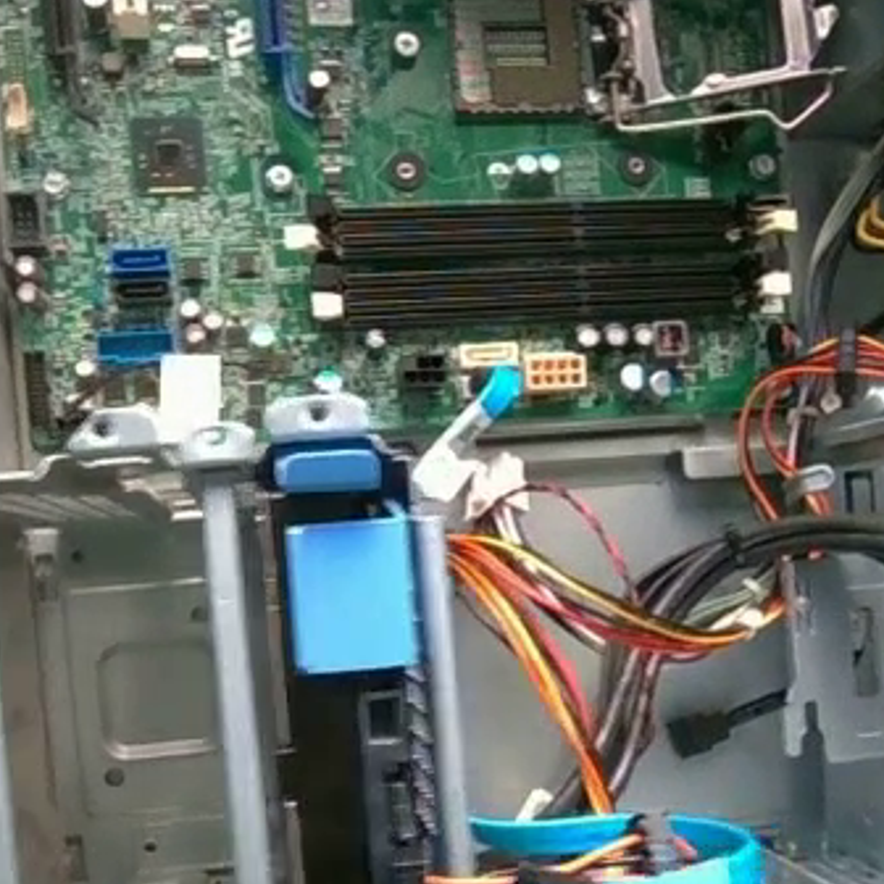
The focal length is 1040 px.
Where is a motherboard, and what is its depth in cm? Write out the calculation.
Position in the image: (314, 167)
Edges: (7, 197), (778, 171)
Span in the image = √((778 − 7)² + (197 − 171)²) = 771 px
Actual span ≈ 23.8 cm
Depth = focal length × actual span ÷ span in the image = 1040 × 23.8 ÷ 771 = 32.1 cm
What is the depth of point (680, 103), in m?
0.328
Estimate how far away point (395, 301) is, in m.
0.316
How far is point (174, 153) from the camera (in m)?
0.309
